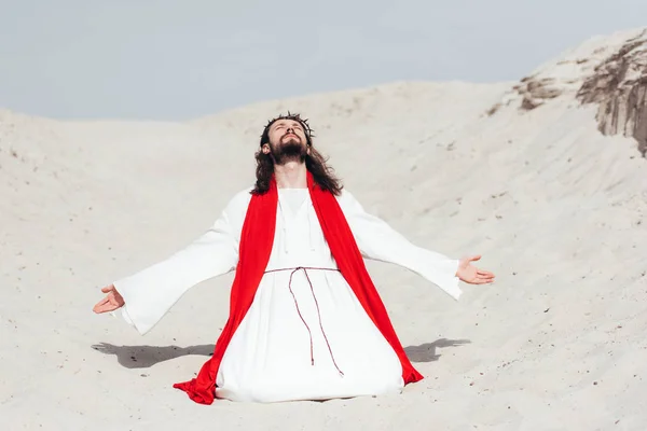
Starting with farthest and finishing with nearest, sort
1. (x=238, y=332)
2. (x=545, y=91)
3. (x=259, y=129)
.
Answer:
(x=259, y=129)
(x=545, y=91)
(x=238, y=332)

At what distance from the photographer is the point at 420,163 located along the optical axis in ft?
40.9

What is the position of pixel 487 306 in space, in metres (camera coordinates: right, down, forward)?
(1.31, 0.73, 6.78)

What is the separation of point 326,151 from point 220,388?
37.0 ft

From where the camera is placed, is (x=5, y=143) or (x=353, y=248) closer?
(x=353, y=248)

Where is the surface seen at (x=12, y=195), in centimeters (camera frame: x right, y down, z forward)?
(-361, -23, 984)

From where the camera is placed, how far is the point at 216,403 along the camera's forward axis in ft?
15.3

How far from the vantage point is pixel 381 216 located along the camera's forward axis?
36.1 feet

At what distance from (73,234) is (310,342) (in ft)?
17.9

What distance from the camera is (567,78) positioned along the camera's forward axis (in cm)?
1129

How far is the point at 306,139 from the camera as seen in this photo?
5371 mm

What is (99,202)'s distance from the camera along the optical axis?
11.2 meters

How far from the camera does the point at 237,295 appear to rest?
5074 mm

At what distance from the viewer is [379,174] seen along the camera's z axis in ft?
42.8

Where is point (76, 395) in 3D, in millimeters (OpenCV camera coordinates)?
(-1290, 941, 4418)

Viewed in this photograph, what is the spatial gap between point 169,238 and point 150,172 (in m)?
4.10

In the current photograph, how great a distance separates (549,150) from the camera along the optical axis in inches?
393

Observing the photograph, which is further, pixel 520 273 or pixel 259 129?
pixel 259 129

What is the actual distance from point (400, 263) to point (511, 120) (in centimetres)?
687

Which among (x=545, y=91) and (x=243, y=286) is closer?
(x=243, y=286)

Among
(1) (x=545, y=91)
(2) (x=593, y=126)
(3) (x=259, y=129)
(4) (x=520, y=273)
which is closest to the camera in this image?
(4) (x=520, y=273)

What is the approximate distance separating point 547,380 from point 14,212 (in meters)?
6.80

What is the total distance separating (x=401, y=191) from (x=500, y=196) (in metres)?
2.37
